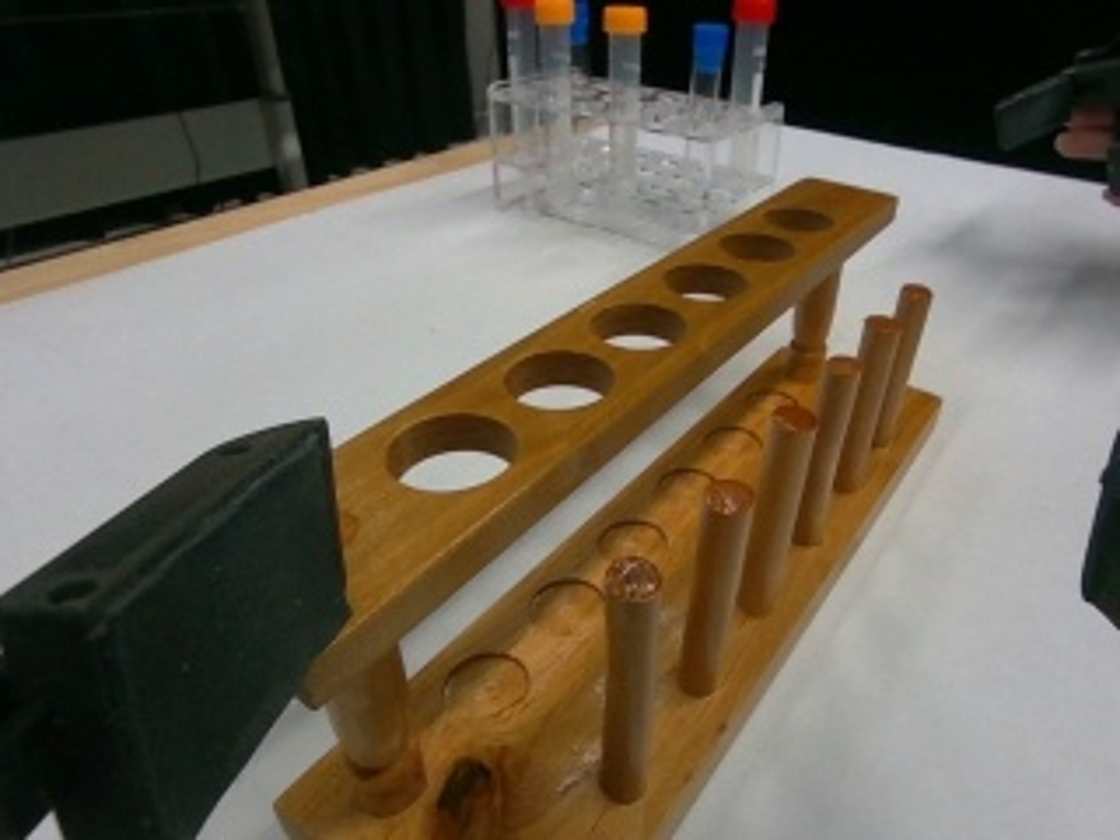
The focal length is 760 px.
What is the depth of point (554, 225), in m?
0.464
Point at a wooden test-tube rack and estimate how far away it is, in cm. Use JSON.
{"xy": [463, 761], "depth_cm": 15.8}
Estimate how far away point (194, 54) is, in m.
1.878
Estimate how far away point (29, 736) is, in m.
0.050
